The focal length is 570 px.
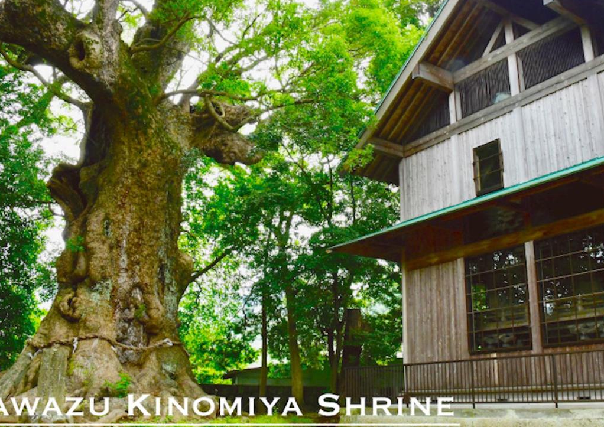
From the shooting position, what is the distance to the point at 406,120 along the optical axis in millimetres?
14328

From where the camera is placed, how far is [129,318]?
12.1m

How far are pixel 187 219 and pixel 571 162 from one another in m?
13.9

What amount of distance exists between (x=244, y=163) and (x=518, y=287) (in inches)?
332

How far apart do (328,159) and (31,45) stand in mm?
8059

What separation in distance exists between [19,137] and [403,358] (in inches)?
421

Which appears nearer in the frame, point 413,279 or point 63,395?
point 63,395

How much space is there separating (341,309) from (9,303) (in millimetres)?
9548

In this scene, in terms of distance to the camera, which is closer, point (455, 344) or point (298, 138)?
point (455, 344)

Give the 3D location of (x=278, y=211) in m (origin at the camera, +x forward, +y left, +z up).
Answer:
(18.08, 0.73, 0.06)

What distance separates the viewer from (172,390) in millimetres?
11486

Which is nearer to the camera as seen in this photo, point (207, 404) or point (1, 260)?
point (207, 404)

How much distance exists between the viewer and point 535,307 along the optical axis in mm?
10055

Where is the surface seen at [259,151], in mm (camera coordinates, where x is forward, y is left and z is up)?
(15577, 1161, 1688)

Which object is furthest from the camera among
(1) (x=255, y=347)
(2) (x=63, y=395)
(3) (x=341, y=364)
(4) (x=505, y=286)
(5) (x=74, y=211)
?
(1) (x=255, y=347)

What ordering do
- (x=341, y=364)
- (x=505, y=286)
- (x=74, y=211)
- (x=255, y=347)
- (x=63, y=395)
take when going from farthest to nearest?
(x=255, y=347), (x=341, y=364), (x=74, y=211), (x=505, y=286), (x=63, y=395)

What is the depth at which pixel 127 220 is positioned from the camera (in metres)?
12.8

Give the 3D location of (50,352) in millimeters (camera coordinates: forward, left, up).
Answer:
(8905, 3825, -2118)

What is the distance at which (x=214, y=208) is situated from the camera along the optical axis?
18871mm

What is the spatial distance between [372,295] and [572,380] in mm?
8708

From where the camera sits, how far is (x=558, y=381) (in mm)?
9431

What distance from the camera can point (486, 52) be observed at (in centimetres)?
1293

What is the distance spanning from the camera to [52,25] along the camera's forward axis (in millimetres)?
11750
